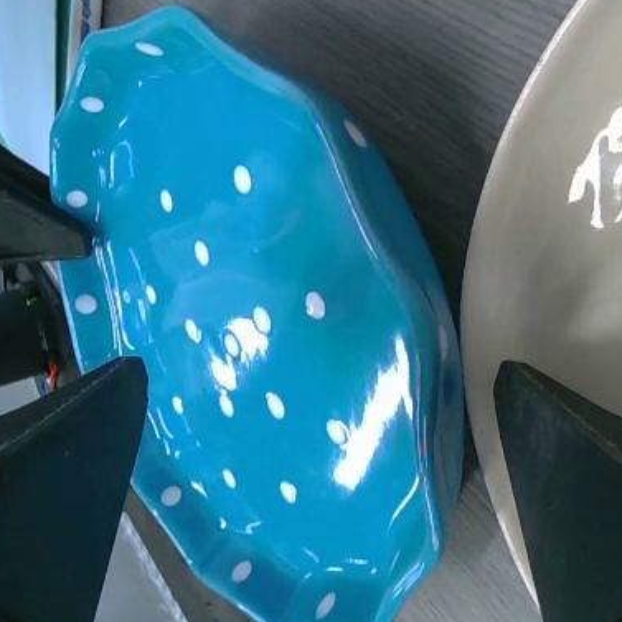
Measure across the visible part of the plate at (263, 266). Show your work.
True size ~ 17.4 cm
Opposite edges: (130, 26), (392, 621)
Size in pixels = sqrt((392 - 130)**2 + (621 - 26)**2) = 650 px
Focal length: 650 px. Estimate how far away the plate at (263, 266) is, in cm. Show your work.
Distance = focal length * true size / size in pixels = 650 * 17.4 / 650 = 17.4 cm
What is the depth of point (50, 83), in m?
0.335
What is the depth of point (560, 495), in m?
0.110
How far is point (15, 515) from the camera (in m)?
0.089
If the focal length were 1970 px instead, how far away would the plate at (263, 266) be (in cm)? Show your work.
Distance = focal length * true size / size in pixels = 1970 * 17.4 / 650 = 52.7 cm
